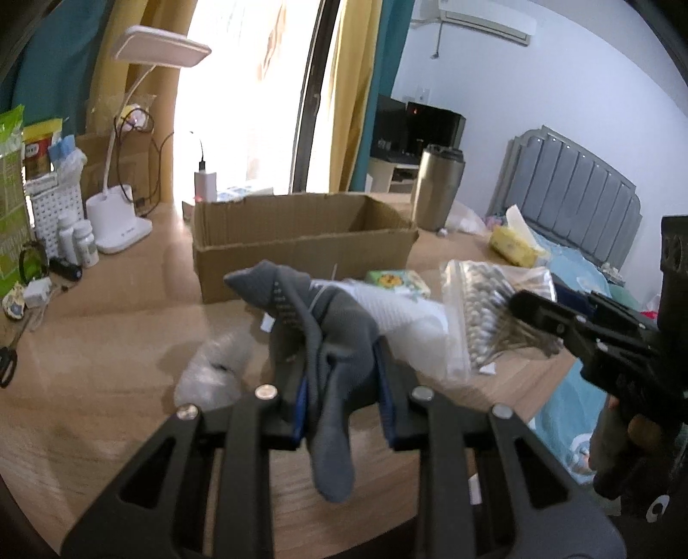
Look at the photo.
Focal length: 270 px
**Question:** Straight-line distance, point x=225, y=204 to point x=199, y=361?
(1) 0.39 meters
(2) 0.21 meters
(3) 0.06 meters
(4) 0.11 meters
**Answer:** (2)

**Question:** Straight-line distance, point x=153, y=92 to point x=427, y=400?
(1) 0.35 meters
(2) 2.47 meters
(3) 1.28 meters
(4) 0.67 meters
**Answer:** (4)

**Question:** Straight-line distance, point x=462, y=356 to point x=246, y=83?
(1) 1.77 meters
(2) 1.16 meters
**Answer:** (1)

